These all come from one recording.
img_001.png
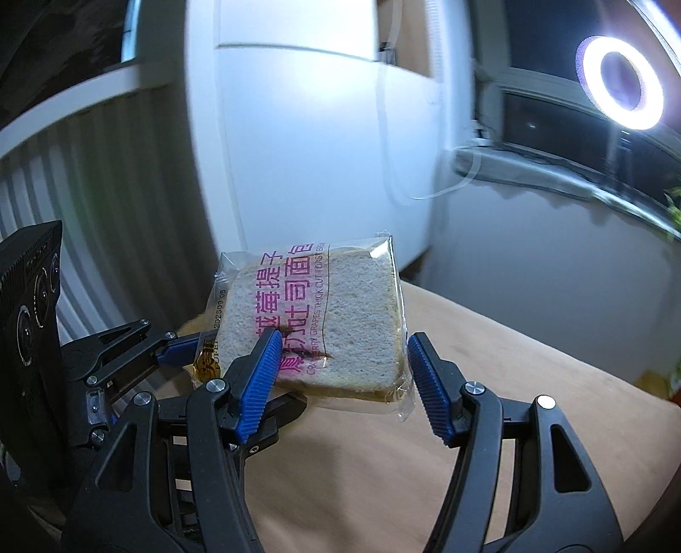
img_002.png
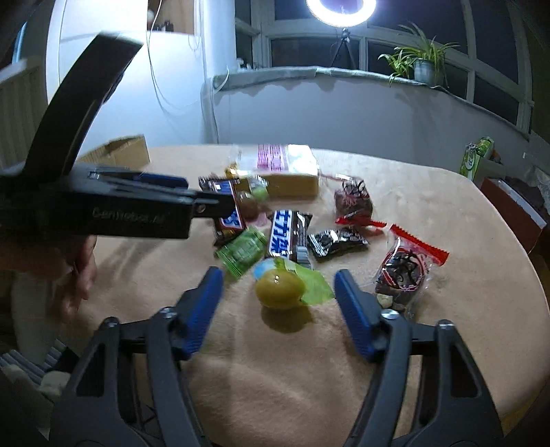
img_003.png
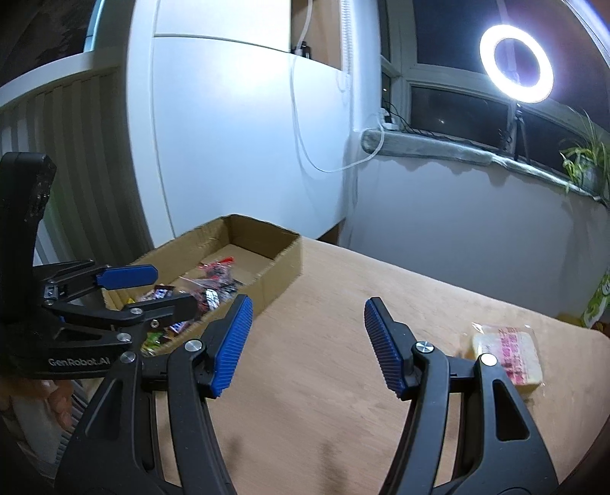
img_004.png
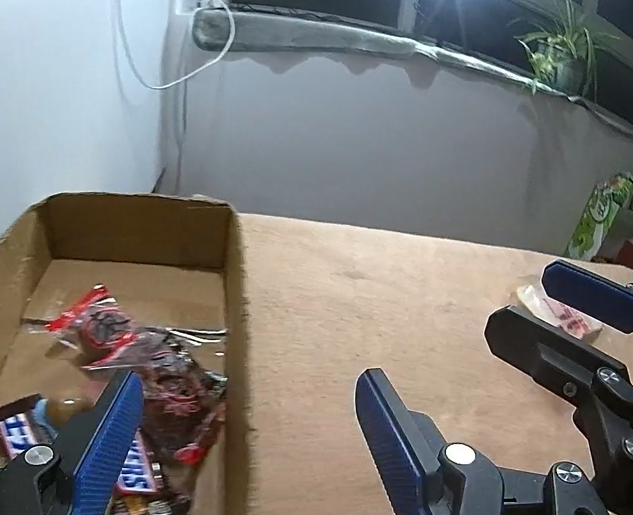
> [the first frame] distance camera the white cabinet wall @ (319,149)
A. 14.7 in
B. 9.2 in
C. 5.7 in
A
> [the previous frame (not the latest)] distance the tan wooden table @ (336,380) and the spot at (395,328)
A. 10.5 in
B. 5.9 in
B
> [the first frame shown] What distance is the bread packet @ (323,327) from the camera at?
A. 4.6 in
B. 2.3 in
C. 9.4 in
A
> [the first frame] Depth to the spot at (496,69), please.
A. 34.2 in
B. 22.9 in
A
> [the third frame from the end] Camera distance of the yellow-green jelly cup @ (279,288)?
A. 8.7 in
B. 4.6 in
B
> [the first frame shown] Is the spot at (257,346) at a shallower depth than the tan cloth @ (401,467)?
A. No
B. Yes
B
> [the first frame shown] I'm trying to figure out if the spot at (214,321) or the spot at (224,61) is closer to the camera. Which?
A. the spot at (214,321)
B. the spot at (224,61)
A
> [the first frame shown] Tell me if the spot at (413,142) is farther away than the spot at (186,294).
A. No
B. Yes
B
